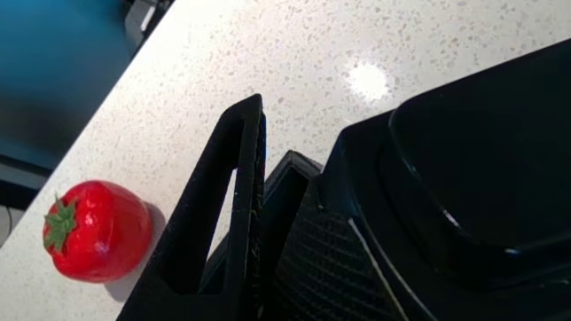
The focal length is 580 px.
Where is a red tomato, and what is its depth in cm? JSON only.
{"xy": [97, 221], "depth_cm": 41.6}
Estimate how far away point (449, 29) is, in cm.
37.3
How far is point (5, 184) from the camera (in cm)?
145.5
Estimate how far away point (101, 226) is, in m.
0.416
